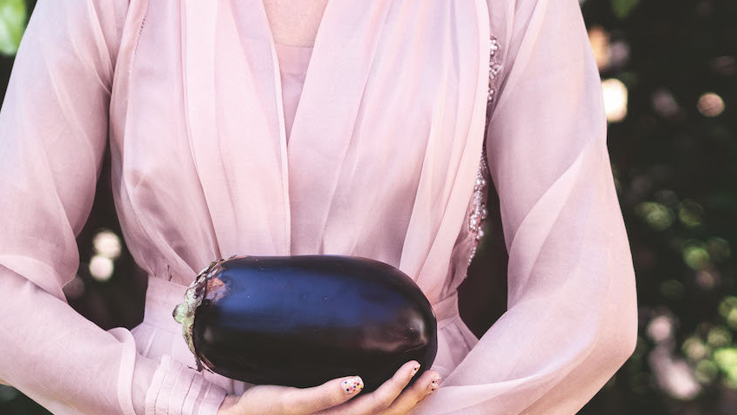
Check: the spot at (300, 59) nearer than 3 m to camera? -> yes
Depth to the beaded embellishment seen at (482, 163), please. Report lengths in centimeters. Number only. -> 143.0
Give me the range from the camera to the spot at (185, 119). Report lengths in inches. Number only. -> 54.1
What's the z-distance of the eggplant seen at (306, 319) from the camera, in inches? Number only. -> 50.3
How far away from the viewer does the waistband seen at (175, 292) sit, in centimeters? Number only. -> 143.7
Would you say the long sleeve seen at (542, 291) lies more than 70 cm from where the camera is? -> yes
